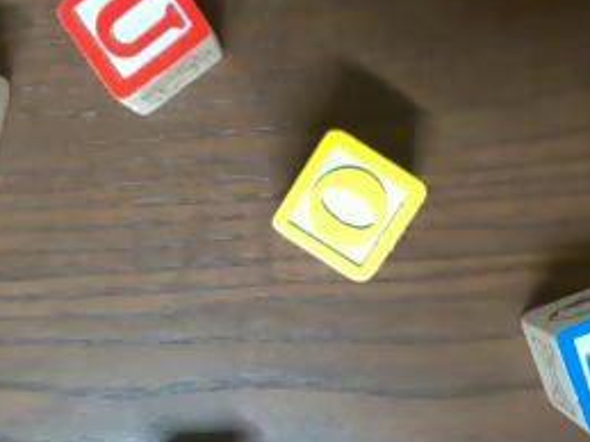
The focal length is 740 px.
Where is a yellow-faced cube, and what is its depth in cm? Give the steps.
Pixel: (351, 206)
Edges: (318, 255), (381, 158)
Size in the image = sqrt((381 - 318)^2 + (255 - 158)^2) = 116 px
Real size: about 2.9 cm
Distance = focal length * real size / size in the image = 740 * 2.9 / 116 = 18.5 cm
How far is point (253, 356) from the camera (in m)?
0.226
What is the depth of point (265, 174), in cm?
21.8
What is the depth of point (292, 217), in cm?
19.1
